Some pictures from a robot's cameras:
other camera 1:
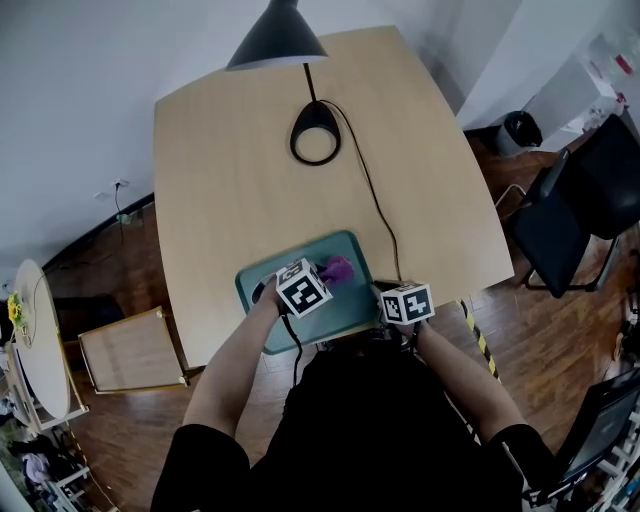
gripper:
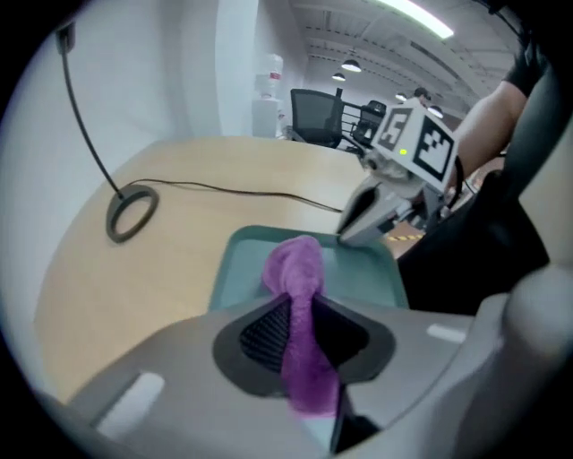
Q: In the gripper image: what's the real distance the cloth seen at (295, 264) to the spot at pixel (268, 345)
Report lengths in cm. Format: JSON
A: {"answer_cm": 6.8}
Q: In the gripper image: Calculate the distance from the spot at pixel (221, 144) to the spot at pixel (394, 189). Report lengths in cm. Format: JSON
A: {"answer_cm": 49.2}
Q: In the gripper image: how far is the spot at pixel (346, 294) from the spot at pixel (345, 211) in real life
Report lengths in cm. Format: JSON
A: {"answer_cm": 11.9}
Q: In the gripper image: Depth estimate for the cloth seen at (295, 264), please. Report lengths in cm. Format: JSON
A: {"answer_cm": 11.8}
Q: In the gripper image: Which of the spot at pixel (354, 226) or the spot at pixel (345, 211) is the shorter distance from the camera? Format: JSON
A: {"answer": "spot at pixel (354, 226)"}
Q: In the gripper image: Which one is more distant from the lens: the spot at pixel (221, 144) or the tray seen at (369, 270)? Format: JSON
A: {"answer": "spot at pixel (221, 144)"}
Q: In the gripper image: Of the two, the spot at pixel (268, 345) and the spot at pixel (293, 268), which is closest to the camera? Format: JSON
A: {"answer": "spot at pixel (268, 345)"}
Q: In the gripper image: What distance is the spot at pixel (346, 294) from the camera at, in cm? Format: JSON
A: {"answer_cm": 15.1}
